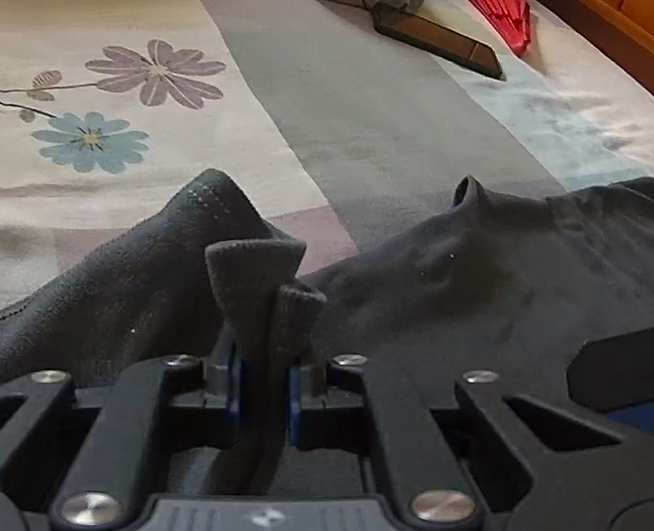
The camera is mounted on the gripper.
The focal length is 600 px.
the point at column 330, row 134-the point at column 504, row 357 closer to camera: the point at column 504, row 357
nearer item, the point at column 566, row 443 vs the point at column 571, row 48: the point at column 566, row 443
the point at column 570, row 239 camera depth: 43.3 centimeters
